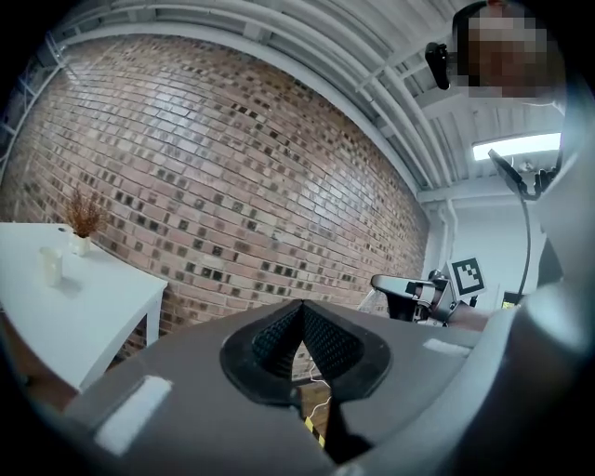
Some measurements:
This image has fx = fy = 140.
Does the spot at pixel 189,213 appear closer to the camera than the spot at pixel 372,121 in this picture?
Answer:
yes
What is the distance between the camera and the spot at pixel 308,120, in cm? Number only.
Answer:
82.7
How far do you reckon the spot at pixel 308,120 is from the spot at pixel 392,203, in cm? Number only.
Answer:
116.8
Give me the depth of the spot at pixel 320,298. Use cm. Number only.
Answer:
91.8
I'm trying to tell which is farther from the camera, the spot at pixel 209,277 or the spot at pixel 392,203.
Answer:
spot at pixel 392,203
